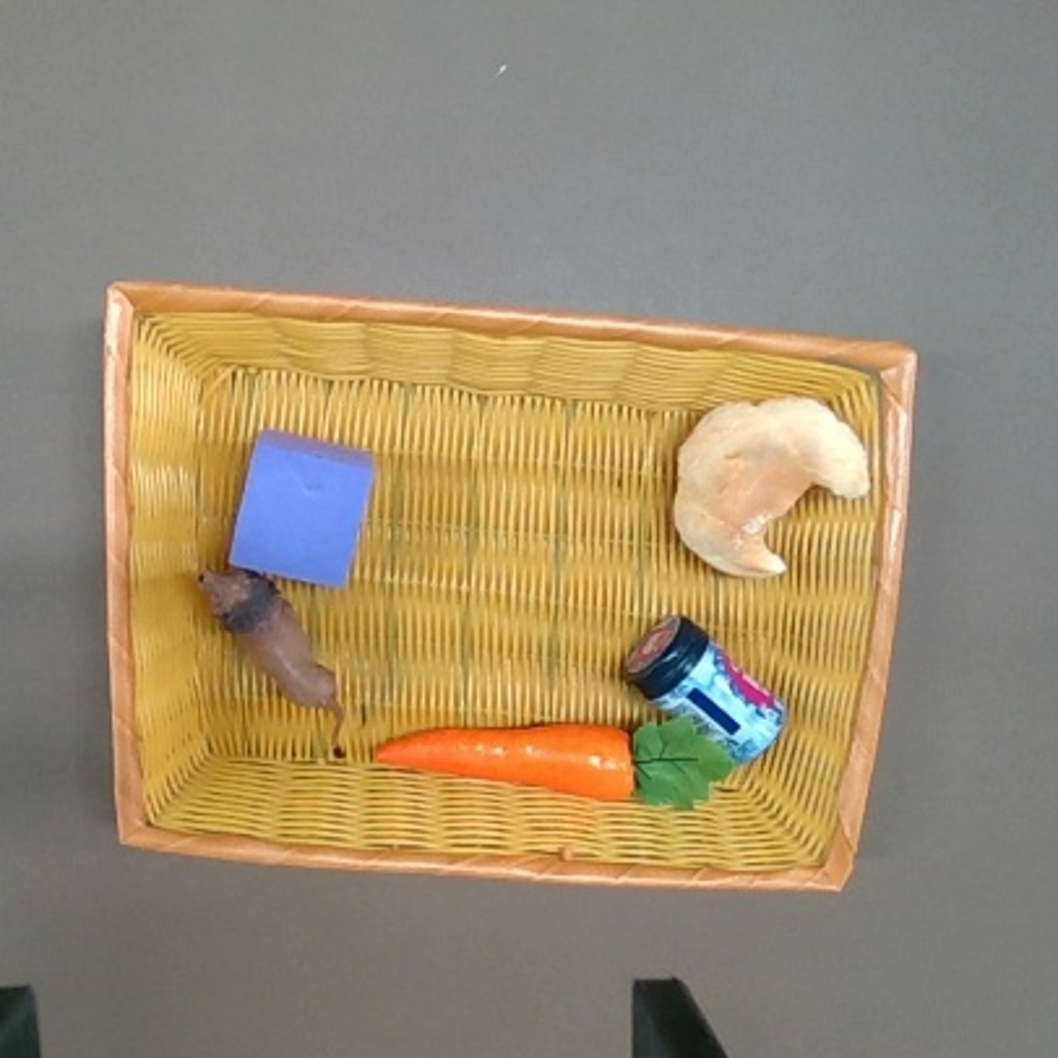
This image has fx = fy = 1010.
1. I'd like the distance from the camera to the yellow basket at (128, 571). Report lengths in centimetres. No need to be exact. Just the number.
49
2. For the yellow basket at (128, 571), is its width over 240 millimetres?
Yes.
